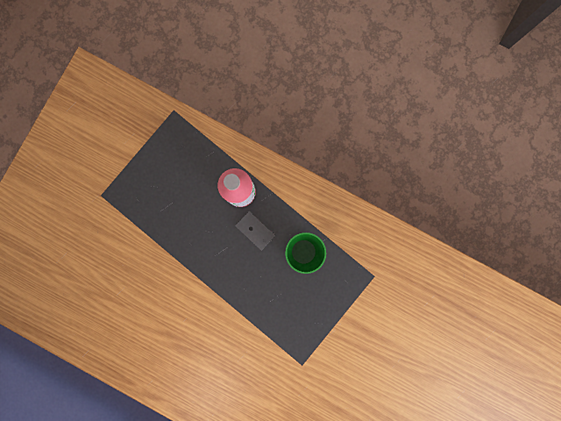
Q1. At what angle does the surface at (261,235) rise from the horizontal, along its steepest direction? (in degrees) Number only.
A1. 2

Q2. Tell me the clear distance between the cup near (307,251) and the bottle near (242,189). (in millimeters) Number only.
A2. 120

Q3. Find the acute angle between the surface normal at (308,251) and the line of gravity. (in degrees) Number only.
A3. 1

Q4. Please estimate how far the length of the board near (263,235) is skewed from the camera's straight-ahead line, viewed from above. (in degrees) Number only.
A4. 43

